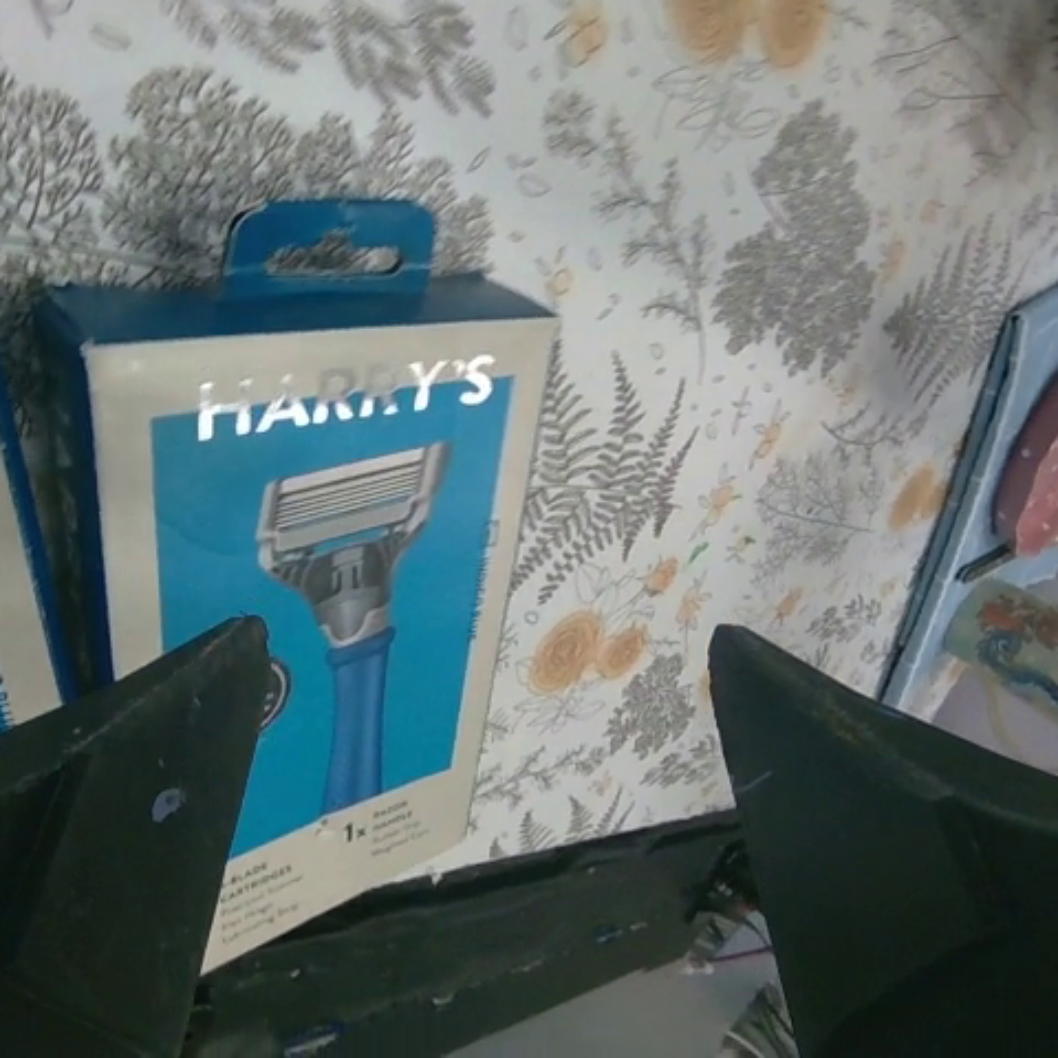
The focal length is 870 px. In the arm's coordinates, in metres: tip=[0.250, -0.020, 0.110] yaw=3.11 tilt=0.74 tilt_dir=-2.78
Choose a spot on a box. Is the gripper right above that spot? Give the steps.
Box: pixel (307, 439)
Going straight down, the gripper lands at: (297, 485)
Error right in the picture: about 0.004 m
Error up in the picture: about 0.011 m
Picture right, in the arm's axes = (cos(yaw), sin(yaw)) = (cos(3.11), sin(3.11)) = (-1.000, 0.032)
Picture up, in the arm's axes = (-sin(yaw), cos(yaw)) = (-0.032, -1.000)
Move = error right * picture right + error up * picture up = 0.004 * (-1.000, 0.032) + 0.011 * (-0.032, -1.000) = (-0.004, -0.011) m
New position = tip + move = (0.250, -0.020) + (-0.004, -0.011) = (0.246, -0.031) m
Distance to move = sqrt((-0.004)^2 + (-0.011)^2) = 0.012 m
Lined up (within 0.02 m)? 0.012 < 0.02, so yes
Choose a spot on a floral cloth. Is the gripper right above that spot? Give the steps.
Floral cloth: pixel (783, 210)
Going straight down, the gripper lands at: (297, 485)
Error right in the picture: about 0.218 m
Error up in the picture: about 0.018 m
Picture right, in the arm's axes = (cos(yaw), sin(yaw)) = (cos(3.11), sin(3.11)) = (-1.000, 0.032)
Picture up, in the arm's axes = (-sin(yaw), cos(yaw)) = (-0.032, -1.000)
Move = error right * picture right + error up * picture up = 0.218 * (-1.000, 0.032) + 0.018 * (-0.032, -1.000) = (-0.219, -0.011) m
New position = tip + move = (0.250, -0.020) + (-0.219, -0.011) = (0.031, -0.031) m
Distance to move = sqrt((-0.219)^2 + (-0.011)^2) = 0.219 m
Lined up (within 0.02 m)? 0.219 >= 0.02, so no
